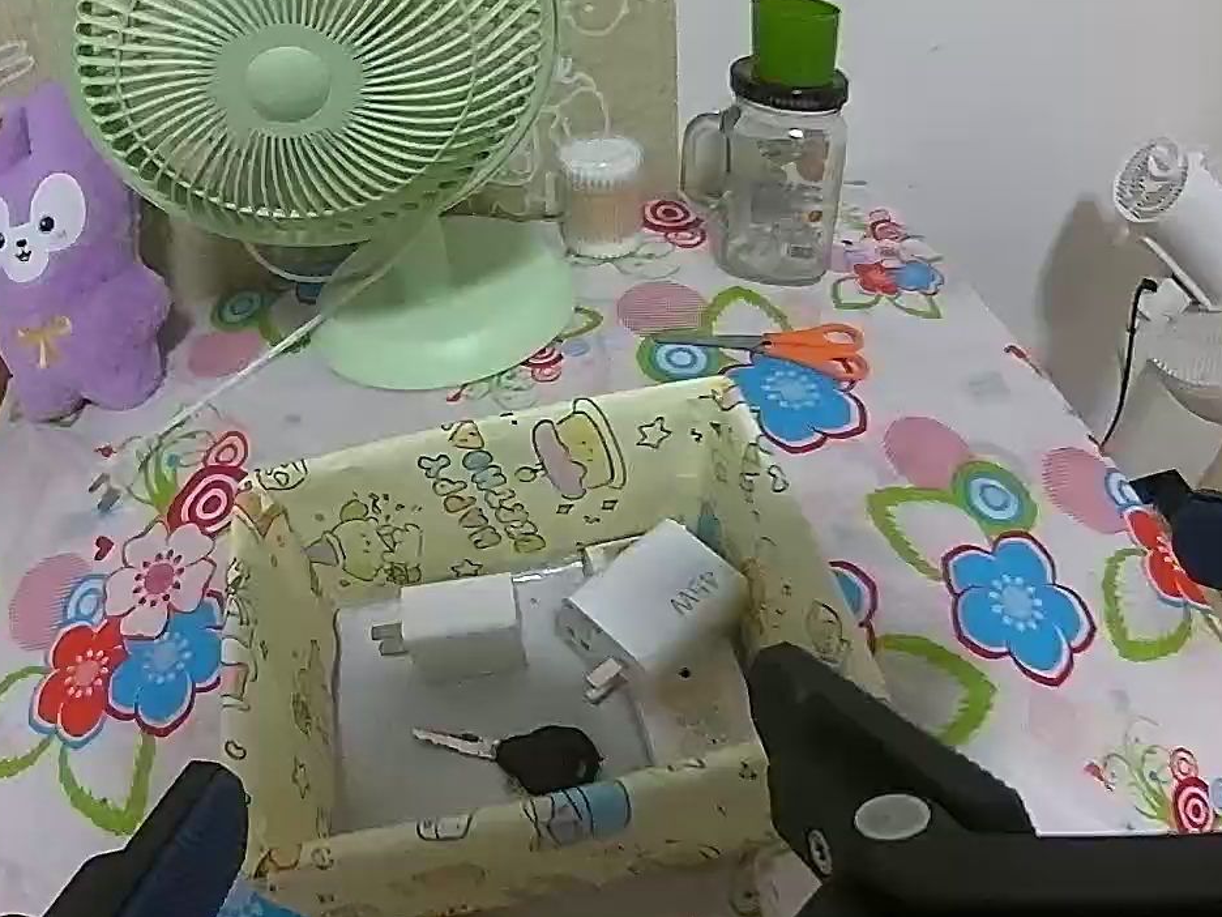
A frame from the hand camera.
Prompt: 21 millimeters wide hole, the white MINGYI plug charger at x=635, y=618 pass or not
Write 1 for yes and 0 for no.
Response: 0

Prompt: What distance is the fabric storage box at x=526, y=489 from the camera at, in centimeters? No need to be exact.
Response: Depth: 32 centimeters.

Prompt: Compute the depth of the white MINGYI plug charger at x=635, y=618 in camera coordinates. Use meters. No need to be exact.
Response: Around 0.29 meters.

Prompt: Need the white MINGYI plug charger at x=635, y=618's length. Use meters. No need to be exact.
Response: Somewhere around 0.07 meters.

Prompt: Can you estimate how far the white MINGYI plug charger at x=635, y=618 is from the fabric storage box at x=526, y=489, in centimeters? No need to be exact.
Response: Somewhere around 7 centimeters.

